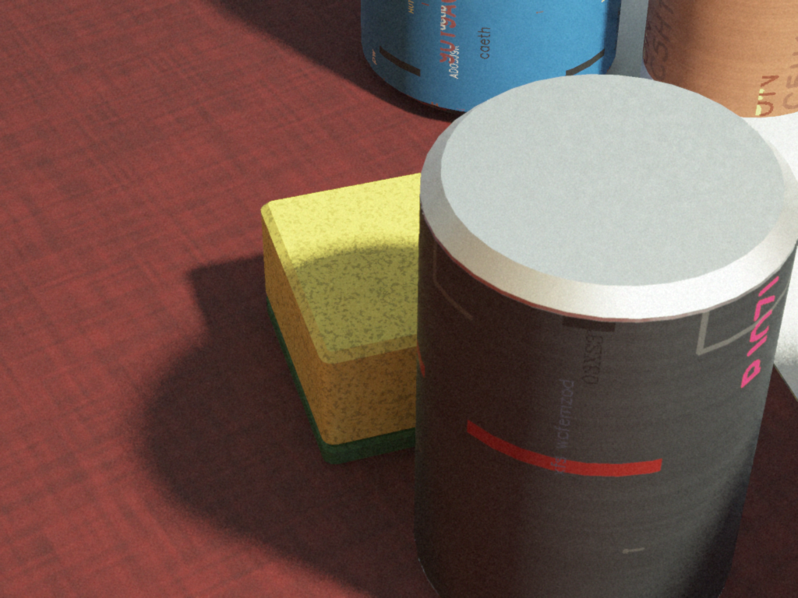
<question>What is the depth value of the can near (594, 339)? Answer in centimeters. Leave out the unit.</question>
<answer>31.7</answer>
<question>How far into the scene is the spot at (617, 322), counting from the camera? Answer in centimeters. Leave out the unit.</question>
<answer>31.4</answer>
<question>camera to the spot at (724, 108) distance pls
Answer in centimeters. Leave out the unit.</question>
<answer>35.4</answer>
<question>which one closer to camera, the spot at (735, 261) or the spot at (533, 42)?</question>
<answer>spot at (735, 261)</answer>
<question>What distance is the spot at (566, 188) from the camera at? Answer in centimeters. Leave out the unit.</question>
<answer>33.5</answer>
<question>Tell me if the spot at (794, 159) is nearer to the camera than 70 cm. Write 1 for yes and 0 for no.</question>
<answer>1</answer>
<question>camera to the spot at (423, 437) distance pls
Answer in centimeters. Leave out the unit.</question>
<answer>37.3</answer>
